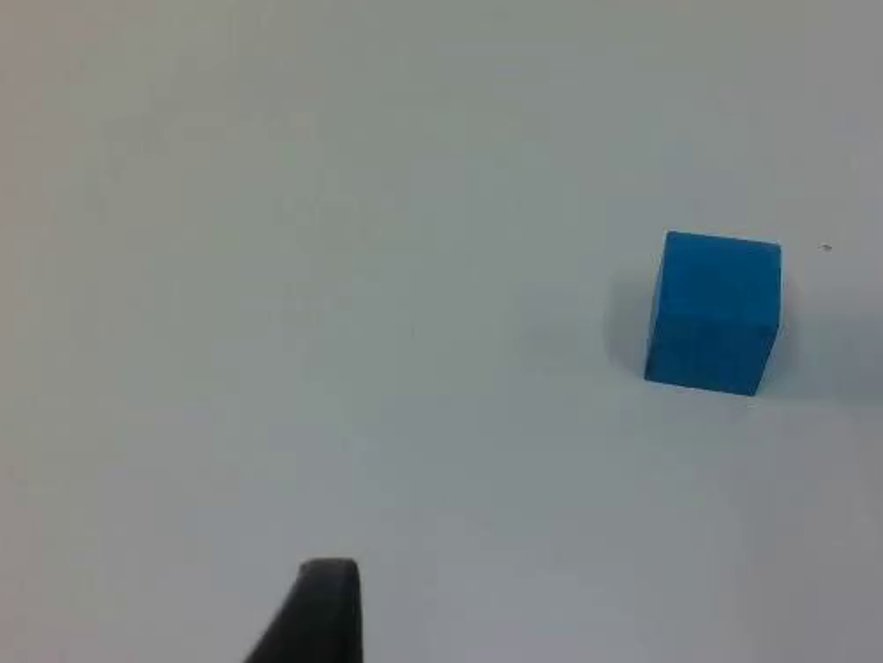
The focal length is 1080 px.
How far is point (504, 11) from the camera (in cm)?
69.5
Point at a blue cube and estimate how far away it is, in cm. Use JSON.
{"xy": [718, 312], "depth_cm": 45.1}
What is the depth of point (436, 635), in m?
0.418
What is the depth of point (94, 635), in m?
0.425
